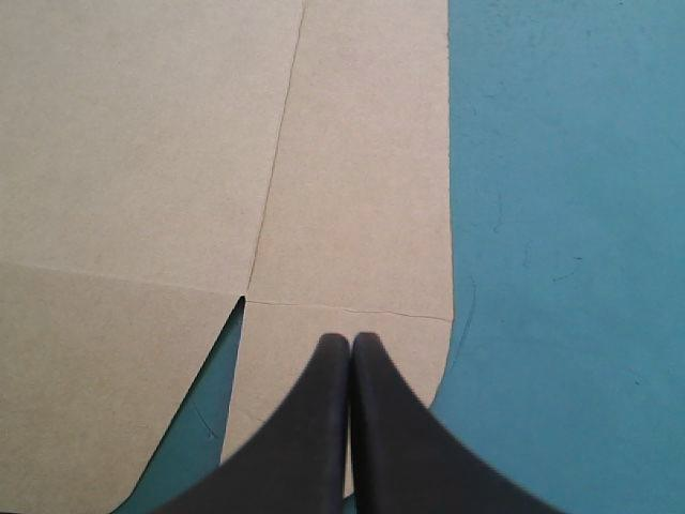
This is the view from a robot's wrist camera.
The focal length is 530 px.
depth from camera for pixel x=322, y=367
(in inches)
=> 3.9 inches
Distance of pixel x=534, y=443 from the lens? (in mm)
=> 228 millimeters
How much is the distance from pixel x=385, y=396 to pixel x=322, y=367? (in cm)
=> 1.5 centimeters
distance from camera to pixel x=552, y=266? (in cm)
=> 27.2 centimeters
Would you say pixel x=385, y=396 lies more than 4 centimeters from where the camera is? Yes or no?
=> Yes
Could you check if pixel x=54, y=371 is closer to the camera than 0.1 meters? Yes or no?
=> No
